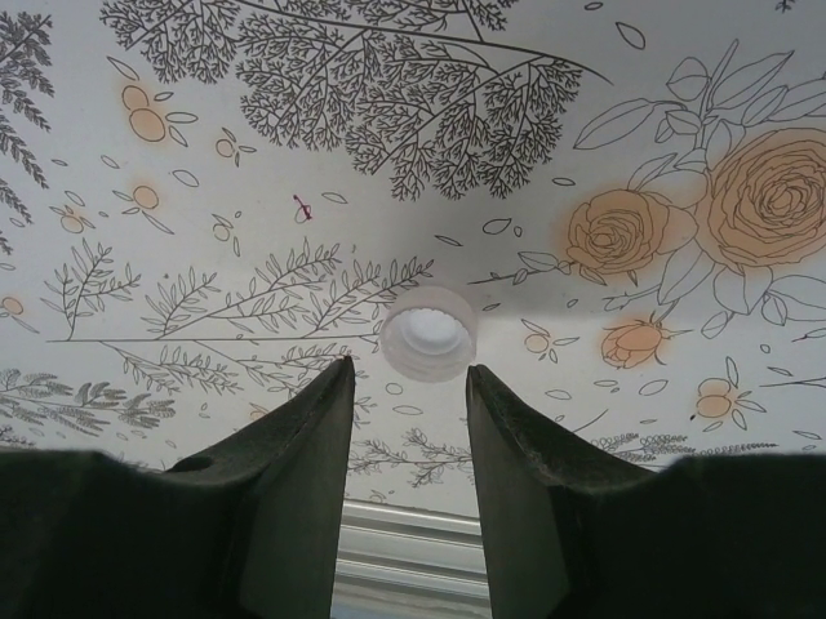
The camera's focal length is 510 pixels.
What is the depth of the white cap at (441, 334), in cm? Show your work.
Actual size ≈ 3.2 cm
Edges: (380, 334), (475, 334)
Size in pixels = 475 − 380 = 95 px
Depth = focal length × actual size / size in pixels = 510 × 3.2 / 95 = 17.2 cm
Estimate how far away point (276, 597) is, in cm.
7.3
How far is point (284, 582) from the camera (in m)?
0.072
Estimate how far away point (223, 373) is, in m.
0.201
